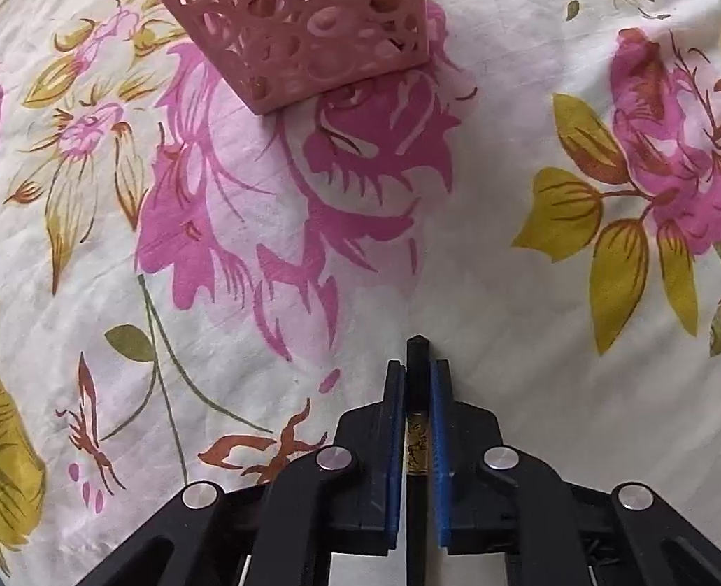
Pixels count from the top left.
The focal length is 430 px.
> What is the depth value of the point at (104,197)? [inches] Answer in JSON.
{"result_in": 6.4}
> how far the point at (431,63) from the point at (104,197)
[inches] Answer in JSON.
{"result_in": 5.8}
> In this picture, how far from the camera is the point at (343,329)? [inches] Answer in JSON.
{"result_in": 5.6}
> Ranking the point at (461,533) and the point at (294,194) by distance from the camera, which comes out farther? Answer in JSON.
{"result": "point at (294,194)"}
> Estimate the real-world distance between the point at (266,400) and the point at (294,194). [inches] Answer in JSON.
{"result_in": 2.9}
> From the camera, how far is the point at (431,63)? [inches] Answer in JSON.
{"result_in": 5.7}
